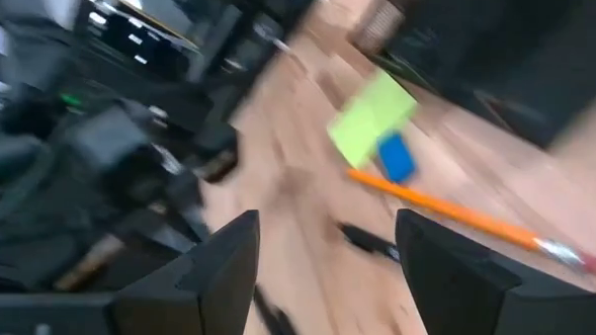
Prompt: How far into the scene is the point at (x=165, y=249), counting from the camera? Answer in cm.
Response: 22.7 cm

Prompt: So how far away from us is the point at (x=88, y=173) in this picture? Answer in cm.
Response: 20.0 cm

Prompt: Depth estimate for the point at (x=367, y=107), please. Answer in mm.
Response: 288 mm

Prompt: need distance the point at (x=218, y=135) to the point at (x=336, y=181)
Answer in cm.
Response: 11.3 cm

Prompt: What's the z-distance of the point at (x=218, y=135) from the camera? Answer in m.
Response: 0.271 m

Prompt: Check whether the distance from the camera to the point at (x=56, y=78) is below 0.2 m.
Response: no

